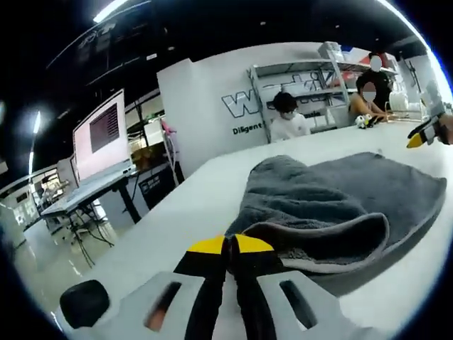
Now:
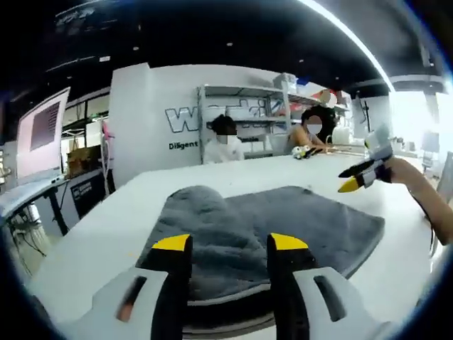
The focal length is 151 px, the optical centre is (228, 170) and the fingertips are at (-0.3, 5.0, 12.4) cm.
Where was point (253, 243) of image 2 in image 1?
[347, 197]
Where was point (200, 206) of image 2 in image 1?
[288, 172]
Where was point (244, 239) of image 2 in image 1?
[340, 193]
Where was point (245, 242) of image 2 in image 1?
[341, 196]
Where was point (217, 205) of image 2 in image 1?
[304, 169]
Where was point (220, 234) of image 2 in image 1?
[316, 190]
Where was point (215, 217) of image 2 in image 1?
[306, 178]
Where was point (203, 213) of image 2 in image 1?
[293, 177]
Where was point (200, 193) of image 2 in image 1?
[284, 161]
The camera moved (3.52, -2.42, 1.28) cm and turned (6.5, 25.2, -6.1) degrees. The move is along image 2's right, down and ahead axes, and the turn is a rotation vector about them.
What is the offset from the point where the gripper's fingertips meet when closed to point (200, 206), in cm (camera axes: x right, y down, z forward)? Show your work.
Match in image 1: (288, 172)
Lens distortion: too large to triangulate
Depth by eye: about 28.7 cm
Right of the camera: about -5.5 cm
Down from the camera: about 7.1 cm
Offset = (right, down, depth) - fingertips = (-5.5, 7.1, 28.7) - (-0.3, 5.0, 12.4) = (-5.2, 2.1, 16.3) cm
Between the fingers? no
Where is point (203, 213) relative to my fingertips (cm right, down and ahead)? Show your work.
Match in image 1: (293, 177)
Lens distortion: too large to triangulate
Depth by eye: about 25.9 cm
Right of the camera: about -4.5 cm
Down from the camera: about 7.7 cm
Offset = (right, down, depth) - fingertips = (-4.5, 7.7, 25.9) - (-0.3, 5.0, 12.4) = (-4.2, 2.7, 13.5) cm
Between the fingers? no
